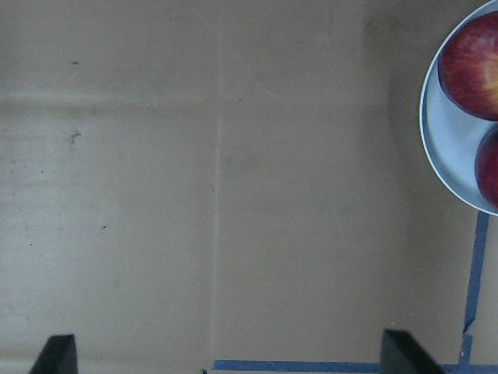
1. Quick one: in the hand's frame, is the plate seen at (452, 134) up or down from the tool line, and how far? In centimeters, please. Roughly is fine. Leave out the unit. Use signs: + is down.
-6
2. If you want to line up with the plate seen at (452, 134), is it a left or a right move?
right
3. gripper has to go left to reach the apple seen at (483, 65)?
No.
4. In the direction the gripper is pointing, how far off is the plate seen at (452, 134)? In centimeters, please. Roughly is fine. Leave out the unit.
26
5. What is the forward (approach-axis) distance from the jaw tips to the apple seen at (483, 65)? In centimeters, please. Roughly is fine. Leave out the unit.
19
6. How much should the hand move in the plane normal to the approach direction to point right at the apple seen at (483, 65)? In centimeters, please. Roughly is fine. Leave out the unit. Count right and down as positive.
(19, -11)
